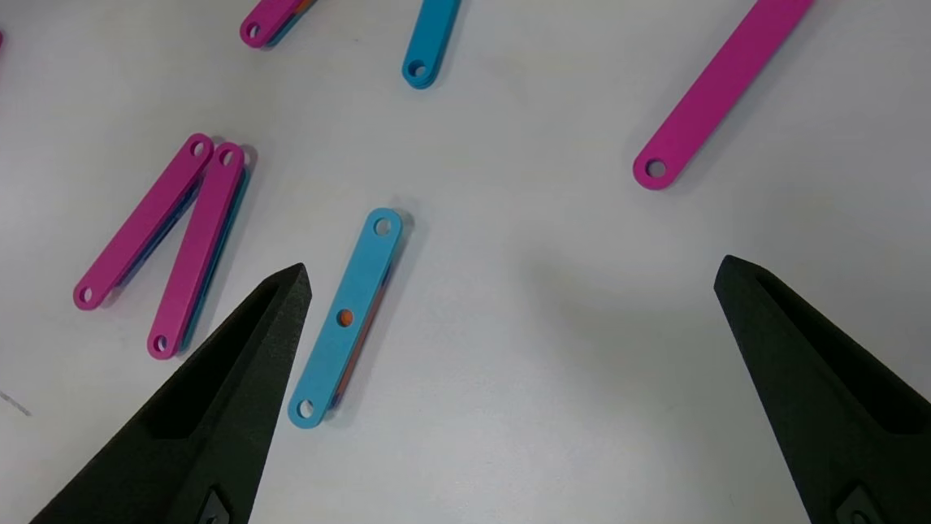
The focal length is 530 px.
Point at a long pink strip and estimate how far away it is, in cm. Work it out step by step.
Position in the image: (225, 169)
Edge pixels: (159, 359), (234, 145)
Size in pixels = √((234 − 159)² + (359 − 145)²) = 227 px
Actual size ≈ 12.8 cm
Distance = focal length × actual size / size in pixels = 530 × 12.8 / 227 = 29.9 cm
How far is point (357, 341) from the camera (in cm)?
26.9
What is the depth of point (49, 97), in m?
0.357
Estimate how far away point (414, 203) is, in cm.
27.8
